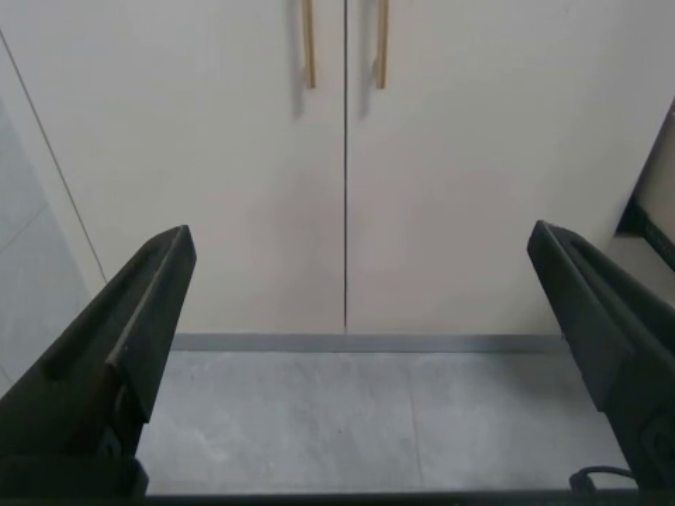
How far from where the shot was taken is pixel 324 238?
71.2 centimetres

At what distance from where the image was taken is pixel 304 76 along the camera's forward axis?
55.2 cm

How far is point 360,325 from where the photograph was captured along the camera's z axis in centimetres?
84.4

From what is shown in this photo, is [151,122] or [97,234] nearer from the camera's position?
[151,122]

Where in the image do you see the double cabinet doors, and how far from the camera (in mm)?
(234, 167), 634 mm

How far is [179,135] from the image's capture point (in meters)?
0.60

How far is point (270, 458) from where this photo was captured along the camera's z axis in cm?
79.3

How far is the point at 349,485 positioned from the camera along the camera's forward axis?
0.76 m

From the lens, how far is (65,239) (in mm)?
715

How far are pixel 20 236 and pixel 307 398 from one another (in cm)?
55.1

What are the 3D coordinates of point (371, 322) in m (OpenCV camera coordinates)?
(0.062, 0.126, 0.837)

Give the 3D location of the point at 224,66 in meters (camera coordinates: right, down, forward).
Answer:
(-0.134, -0.221, 0.545)

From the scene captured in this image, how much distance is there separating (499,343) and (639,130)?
0.49 meters

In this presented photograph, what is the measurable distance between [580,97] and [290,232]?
425 mm

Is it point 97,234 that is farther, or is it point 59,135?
point 97,234

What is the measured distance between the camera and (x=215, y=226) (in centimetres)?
69.9

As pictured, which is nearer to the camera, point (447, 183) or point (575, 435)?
point (447, 183)

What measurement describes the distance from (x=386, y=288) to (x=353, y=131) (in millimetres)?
293
